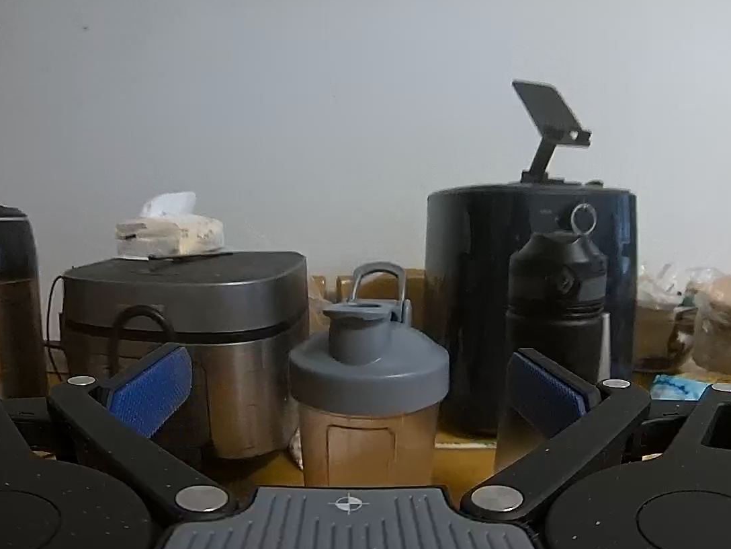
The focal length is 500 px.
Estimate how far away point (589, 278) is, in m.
0.309
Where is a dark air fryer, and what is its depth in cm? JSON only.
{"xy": [476, 226], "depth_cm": 55.1}
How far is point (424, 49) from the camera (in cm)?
94.4
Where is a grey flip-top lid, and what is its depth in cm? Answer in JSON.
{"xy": [371, 365], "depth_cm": 25.4}
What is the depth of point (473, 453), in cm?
50.5
